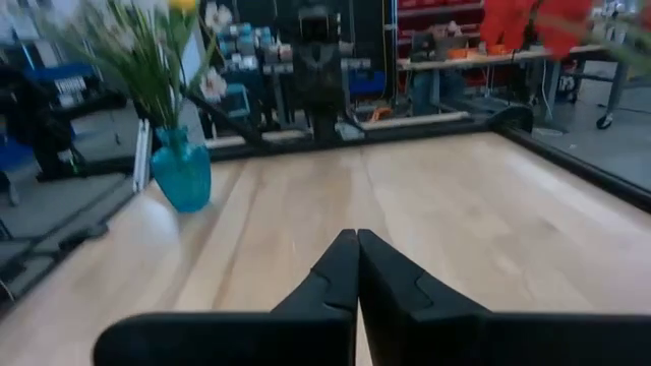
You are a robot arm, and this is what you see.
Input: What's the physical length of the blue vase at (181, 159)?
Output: 12.9 cm
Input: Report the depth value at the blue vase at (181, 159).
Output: 47.7 cm
